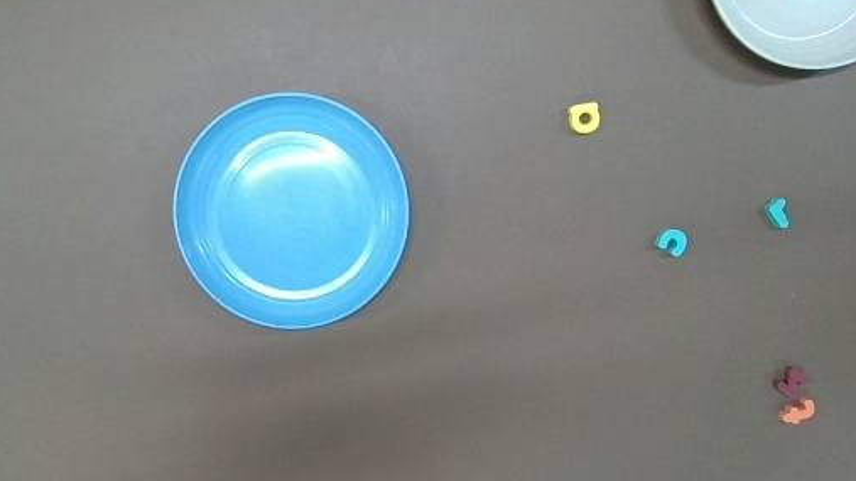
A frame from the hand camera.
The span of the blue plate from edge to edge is 19.5 centimetres.
